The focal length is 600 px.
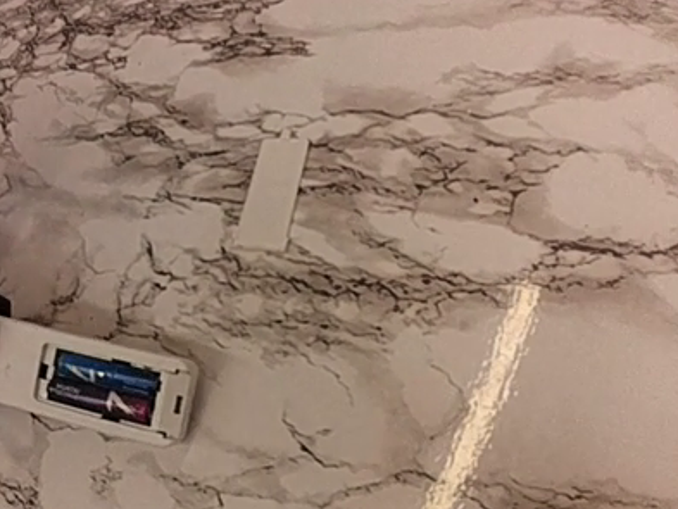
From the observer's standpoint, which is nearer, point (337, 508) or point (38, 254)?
point (337, 508)

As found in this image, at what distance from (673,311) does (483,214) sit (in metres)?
0.089

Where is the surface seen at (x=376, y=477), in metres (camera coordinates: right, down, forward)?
(0.015, 0.080, 0.206)

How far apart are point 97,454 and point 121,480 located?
17 mm

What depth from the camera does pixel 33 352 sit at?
211 millimetres

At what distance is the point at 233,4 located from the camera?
0.348 m

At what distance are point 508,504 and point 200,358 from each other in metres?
0.136

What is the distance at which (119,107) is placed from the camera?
325 mm

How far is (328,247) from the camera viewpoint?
0.254 metres

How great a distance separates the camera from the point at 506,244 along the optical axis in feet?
0.784

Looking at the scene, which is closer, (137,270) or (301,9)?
(137,270)

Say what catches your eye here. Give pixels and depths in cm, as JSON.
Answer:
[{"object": "remote control", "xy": [95, 387], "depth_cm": 21.2}]

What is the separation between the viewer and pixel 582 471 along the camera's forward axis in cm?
19.3

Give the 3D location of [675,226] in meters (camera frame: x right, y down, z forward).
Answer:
(0.144, -0.014, 0.228)

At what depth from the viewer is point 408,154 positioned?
0.882 ft

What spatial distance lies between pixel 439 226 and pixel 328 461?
4.15 inches

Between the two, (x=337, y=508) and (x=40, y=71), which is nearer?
(x=337, y=508)

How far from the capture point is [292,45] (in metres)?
0.319
